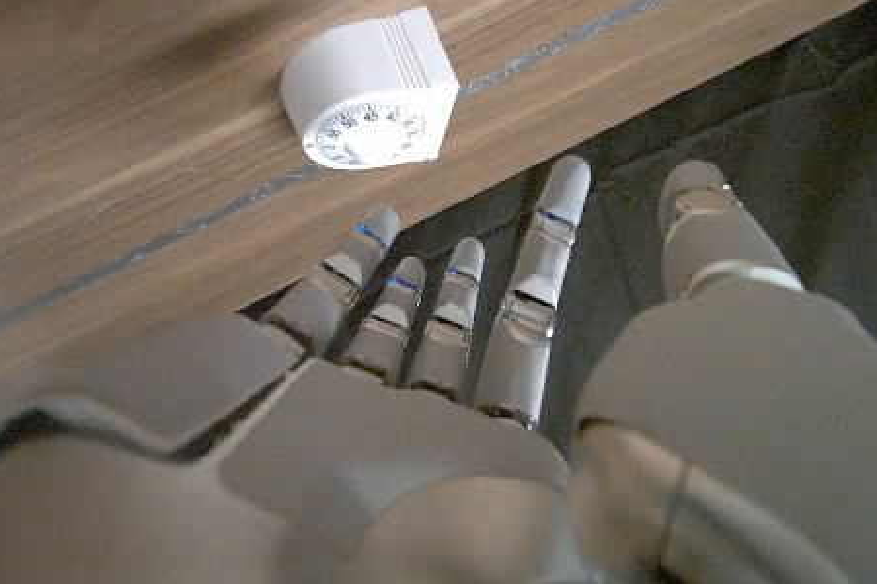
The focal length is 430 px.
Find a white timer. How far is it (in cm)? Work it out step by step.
Pixel: (369, 111)
Endpoints: (289, 116), (455, 76)
Apparent span = sqrt((455 - 289)**2 + (116 - 76)**2) = 171 px
Real span ~ 9.1 cm
Depth = focal length * real span / apparent span = 430 * 9.1 / 171 = 22.9 cm
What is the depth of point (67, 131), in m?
0.201
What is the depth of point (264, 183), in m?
0.319
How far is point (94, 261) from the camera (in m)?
0.312
